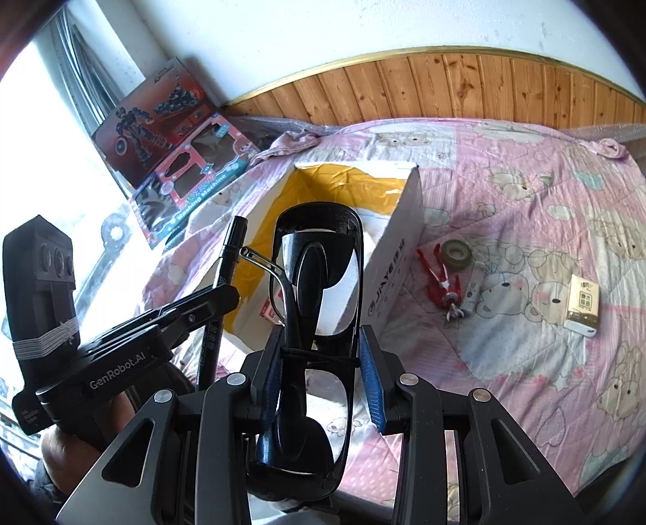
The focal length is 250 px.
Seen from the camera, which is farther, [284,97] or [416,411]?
[284,97]

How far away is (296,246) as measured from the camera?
0.120 metres

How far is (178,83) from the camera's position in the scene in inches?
24.52

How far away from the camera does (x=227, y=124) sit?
73.2cm

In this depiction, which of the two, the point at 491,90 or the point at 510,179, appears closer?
the point at 510,179

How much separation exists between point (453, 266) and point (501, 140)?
0.428 meters

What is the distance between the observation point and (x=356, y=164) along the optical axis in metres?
0.356

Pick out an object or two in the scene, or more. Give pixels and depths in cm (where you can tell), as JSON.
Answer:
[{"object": "tape roll", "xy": [457, 253], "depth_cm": 32.9}, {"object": "bed", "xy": [524, 202], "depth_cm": 32.0}, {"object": "tissue pack", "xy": [580, 304]}]

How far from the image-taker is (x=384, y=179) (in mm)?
352

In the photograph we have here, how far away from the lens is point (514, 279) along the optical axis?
269 millimetres

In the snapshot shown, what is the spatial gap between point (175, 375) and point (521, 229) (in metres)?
0.607

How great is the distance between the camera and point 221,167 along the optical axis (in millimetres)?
718

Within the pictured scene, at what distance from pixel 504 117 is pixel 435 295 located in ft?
1.895

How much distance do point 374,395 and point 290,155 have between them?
0.760 m

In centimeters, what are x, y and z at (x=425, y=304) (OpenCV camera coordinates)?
(14.1, 4.9, 30.9)

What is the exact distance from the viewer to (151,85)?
1.868ft

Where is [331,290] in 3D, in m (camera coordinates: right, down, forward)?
(0.006, 0.011, 0.118)

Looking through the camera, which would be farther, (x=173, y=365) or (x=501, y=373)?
(x=173, y=365)
